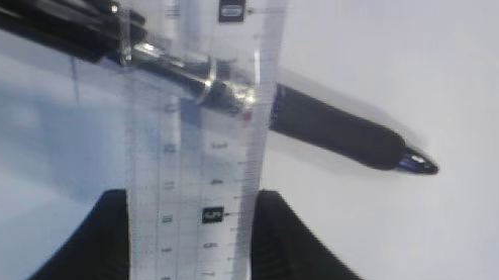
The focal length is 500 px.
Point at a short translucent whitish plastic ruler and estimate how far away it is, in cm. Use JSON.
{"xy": [195, 153], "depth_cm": 11.5}
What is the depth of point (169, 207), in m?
0.120
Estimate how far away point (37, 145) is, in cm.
11.8
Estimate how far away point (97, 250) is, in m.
0.089
